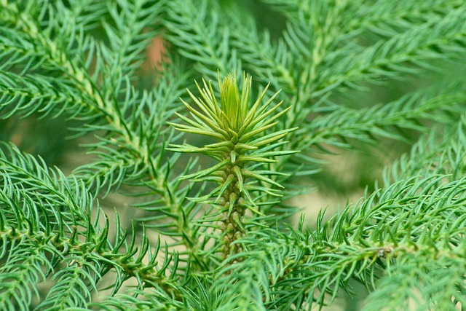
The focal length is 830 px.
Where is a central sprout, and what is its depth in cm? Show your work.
Position in the image: (235, 150)
Opposite edges: (229, 74), (234, 250)
Span in the image = √((234 − 229)² + (250 − 74)²) = 176 px
Actual span ≈ 7.0 cm
Distance from the camera = focal length × actual span ÷ span in the image = 830 × 7.0 ÷ 176 = 33.0 cm
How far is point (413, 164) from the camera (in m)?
0.427
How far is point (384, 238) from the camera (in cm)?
31.6
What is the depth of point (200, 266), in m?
0.378
